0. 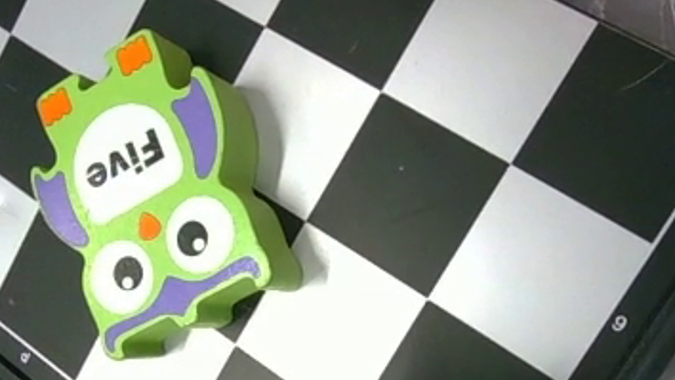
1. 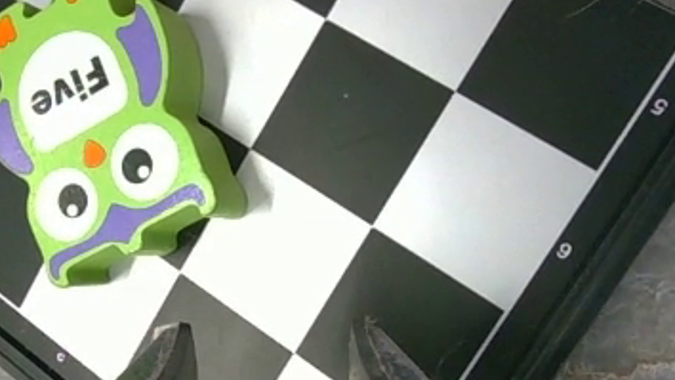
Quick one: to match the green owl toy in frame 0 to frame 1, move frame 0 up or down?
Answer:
up
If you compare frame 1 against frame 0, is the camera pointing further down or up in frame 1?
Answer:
down
